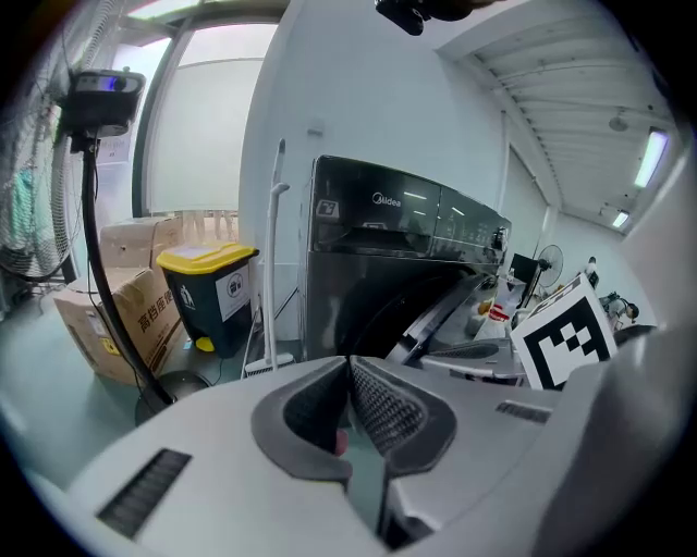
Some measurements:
the point at (x=294, y=268) camera distance (cm)	87.4
the point at (x=301, y=135) to the point at (x=376, y=252) depth separation (cm)	49.1
the point at (x=473, y=160) depth value (cm)	115.4
